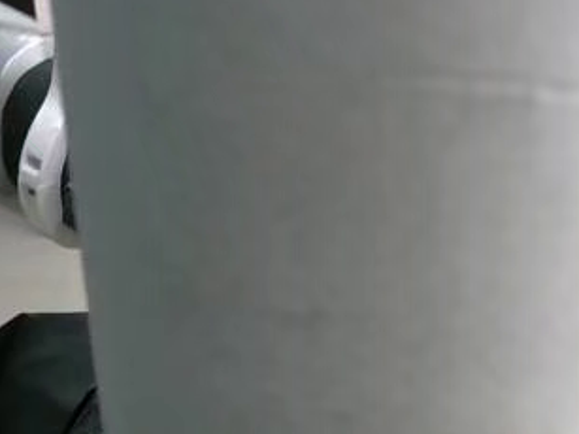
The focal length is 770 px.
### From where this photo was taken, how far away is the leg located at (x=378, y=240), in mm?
Approximately 44 mm.

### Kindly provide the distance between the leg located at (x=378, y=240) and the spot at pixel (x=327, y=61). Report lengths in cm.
Straight line: 1.1 cm.

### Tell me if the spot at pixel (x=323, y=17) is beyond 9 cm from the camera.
no

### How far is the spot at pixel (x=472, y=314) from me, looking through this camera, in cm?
The camera is 4.5 cm from the spot at pixel (x=472, y=314).

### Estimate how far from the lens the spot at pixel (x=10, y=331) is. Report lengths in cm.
Estimated at 31.4 cm.

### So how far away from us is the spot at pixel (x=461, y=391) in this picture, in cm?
Maybe 4.7 cm.

